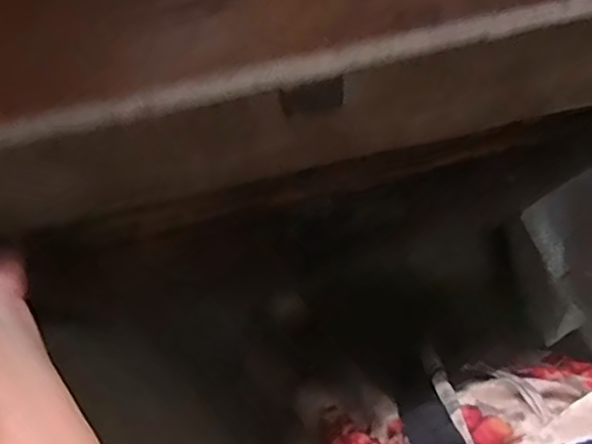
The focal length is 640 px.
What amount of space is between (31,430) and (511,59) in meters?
0.41

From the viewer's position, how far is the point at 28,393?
38.9cm

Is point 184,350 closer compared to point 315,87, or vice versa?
point 315,87

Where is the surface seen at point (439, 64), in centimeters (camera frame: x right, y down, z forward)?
(10.2, -11.3, 45.4)

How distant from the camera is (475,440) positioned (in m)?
0.42

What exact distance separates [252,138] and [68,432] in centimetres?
23.5

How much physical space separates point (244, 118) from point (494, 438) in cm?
27.3

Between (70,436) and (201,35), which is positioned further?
(201,35)

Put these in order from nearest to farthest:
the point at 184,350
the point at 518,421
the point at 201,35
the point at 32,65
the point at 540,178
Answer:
the point at 518,421
the point at 201,35
the point at 32,65
the point at 540,178
the point at 184,350

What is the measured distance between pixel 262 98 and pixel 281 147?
5.5cm

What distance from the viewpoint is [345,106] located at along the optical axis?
0.47 m

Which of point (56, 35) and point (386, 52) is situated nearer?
point (386, 52)

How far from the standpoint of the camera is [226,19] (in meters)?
0.55

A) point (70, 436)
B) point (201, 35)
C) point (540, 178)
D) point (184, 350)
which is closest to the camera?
point (70, 436)

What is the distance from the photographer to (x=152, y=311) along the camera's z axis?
1.11m

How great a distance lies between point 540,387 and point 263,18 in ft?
1.18

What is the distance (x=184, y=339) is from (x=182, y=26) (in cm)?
68.4

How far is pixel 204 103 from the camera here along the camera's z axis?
43.5cm

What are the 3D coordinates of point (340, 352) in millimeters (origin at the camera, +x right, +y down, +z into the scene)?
(69, 206, 1021)

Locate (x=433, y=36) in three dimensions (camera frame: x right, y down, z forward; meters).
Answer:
(0.094, -0.128, 0.438)

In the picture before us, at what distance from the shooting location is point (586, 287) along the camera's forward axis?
1.12m

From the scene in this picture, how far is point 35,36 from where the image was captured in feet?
2.24

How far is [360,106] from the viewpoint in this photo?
472 mm
